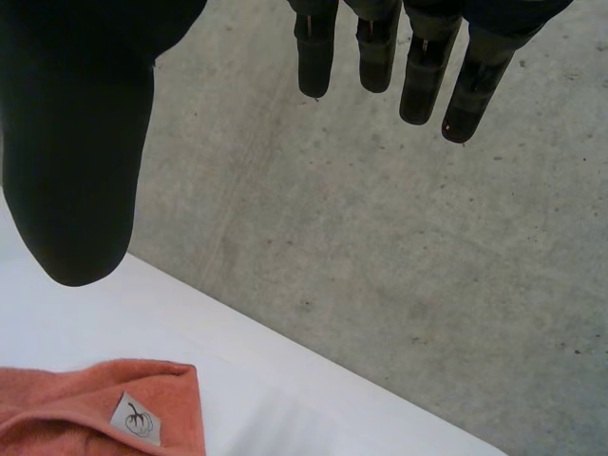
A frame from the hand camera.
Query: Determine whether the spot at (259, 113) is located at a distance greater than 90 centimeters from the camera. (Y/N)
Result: N
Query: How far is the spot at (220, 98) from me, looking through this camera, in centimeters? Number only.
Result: 71.3
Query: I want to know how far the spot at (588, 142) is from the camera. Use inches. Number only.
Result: 22.8
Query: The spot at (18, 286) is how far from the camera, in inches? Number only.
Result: 20.6
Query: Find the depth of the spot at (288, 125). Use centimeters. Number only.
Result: 68.7
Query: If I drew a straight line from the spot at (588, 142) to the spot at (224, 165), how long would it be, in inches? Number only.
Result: 24.1
